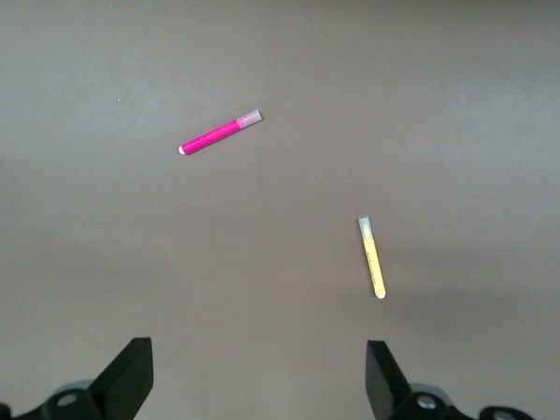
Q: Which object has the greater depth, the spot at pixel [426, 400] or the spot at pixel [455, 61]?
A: The spot at pixel [455, 61]
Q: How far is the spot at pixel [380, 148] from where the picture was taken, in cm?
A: Approximately 55.2 cm
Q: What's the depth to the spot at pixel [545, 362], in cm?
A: Approximately 58.6 cm
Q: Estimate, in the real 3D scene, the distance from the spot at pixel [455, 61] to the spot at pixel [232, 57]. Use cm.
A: Approximately 33.0 cm
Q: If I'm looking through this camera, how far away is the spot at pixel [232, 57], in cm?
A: Approximately 54.3 cm
